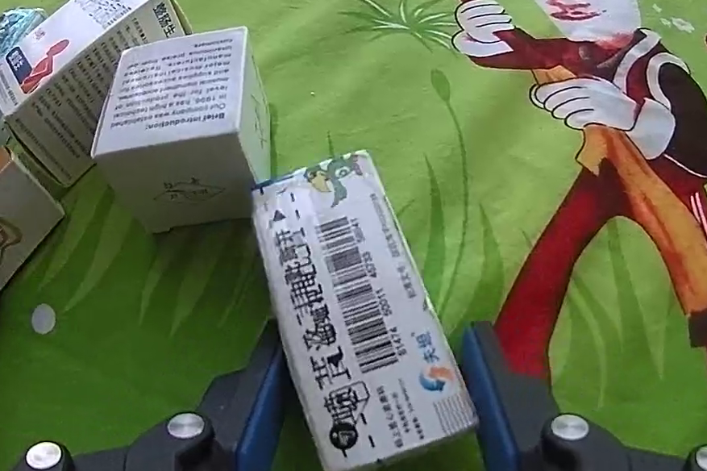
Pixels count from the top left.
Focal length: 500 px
[request] Give me the width of the white barcoded carton seen at <370, 358>, please. Report lengths in cm. Answer in JSON.
[reply] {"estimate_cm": 3.3}
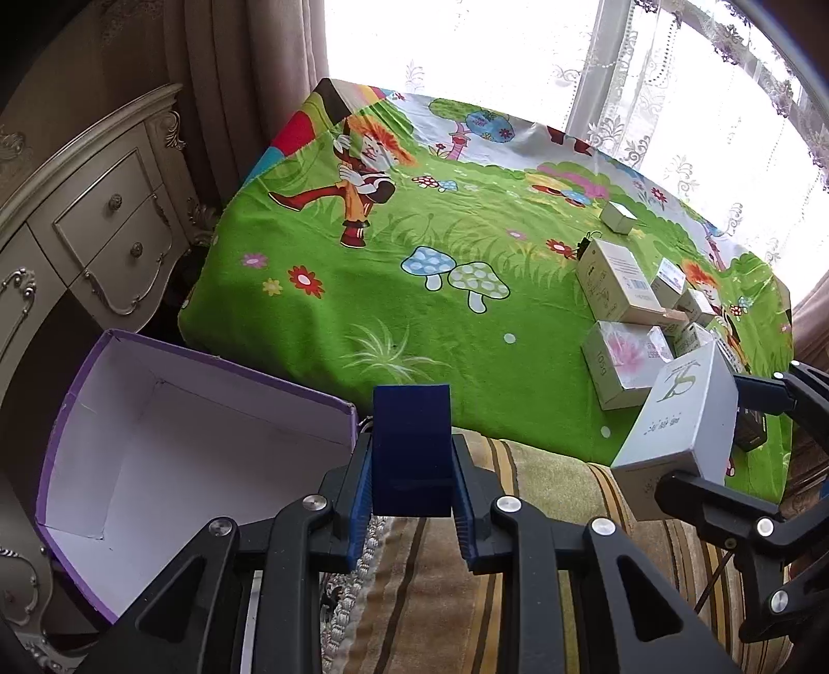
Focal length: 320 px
[request] Give me the width of the dark blue block seen at <413, 417>, please. Report lengths in cm. Answer in JSON.
[reply] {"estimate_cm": 2.8}
